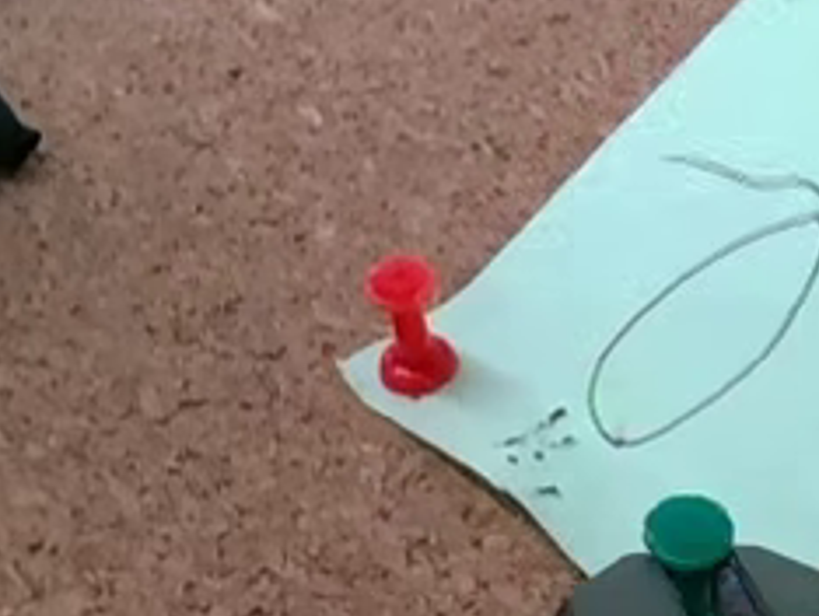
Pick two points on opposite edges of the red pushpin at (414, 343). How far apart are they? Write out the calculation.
Real size ≈ 1.4 cm
Edge pixels: (403, 258), (422, 397)
Size in the image = √((422 − 403)² + (397 − 258)²) = 140 px
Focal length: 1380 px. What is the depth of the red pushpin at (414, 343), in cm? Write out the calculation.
Depth = focal length × real size ÷ size in the image = 1380 × 1.4 ÷ 140 = 13.8 cm
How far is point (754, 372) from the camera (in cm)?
12.6
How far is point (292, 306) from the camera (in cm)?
14.1
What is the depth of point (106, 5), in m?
0.181
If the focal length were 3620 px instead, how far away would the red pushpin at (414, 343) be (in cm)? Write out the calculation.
Depth = focal length × real size ÷ size in the image = 3620 × 1.4 ÷ 140 = 36.2 cm
